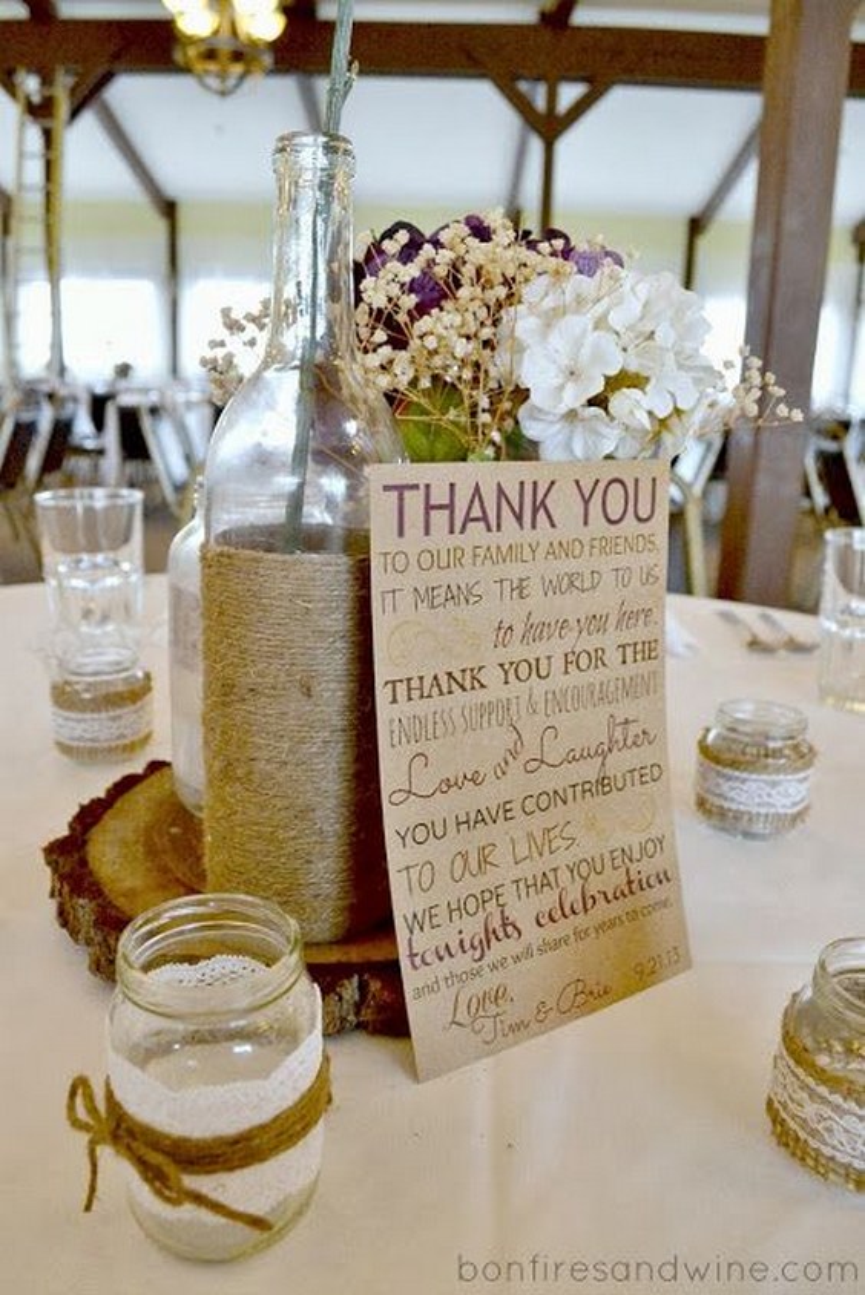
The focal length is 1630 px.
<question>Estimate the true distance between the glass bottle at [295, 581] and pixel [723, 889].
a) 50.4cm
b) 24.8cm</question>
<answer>b</answer>
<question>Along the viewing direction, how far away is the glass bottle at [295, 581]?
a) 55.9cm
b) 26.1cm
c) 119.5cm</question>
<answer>a</answer>
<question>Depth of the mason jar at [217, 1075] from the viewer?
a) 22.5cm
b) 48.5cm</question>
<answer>b</answer>
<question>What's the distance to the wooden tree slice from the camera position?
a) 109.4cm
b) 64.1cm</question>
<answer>b</answer>
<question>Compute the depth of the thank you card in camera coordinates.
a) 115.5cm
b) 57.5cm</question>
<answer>b</answer>
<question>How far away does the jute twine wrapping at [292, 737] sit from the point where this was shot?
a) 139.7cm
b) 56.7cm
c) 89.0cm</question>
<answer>b</answer>
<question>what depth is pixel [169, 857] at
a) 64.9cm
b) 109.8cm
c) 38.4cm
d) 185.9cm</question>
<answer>a</answer>
